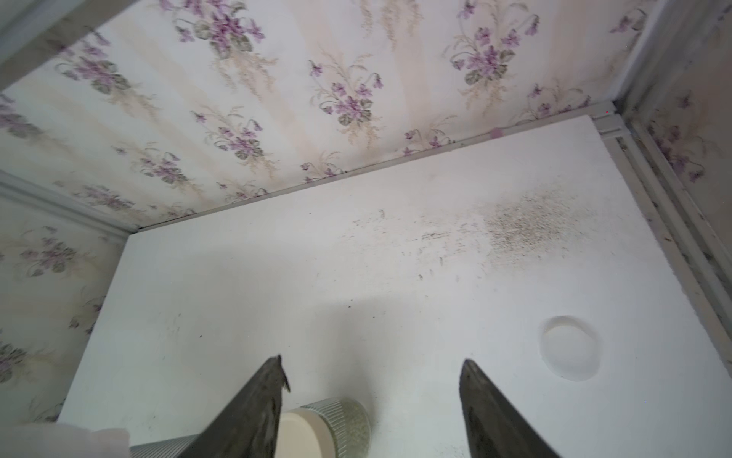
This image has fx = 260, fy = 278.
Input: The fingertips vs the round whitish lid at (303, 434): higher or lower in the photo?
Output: Higher.
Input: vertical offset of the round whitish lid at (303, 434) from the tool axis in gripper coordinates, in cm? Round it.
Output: Down by 17 cm.
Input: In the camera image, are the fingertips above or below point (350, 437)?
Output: Above.
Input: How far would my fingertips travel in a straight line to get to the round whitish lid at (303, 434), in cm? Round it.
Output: Approximately 19 cm.
